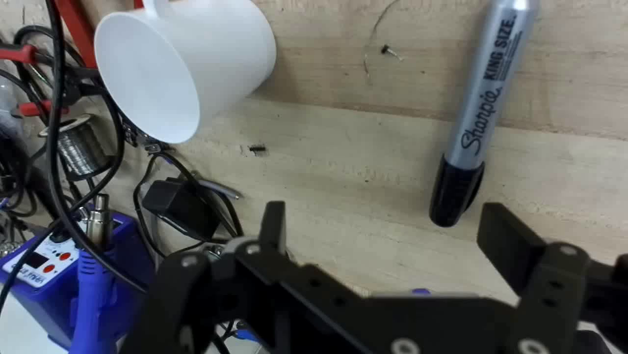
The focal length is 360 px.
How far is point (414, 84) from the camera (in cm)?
21.3
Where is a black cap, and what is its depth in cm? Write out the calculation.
Position in the image: (457, 185)
Edges: (434, 186), (474, 197)
Apparent size = √((474 - 434)² + (197 - 186)²) = 41 px
True size ≈ 2.6 cm
Depth = focal length × true size / apparent size = 360 × 2.6 / 41 = 22.8 cm
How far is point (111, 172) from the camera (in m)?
0.384
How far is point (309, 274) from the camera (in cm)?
9.5
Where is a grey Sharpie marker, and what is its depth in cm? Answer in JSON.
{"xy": [511, 15], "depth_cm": 15.9}
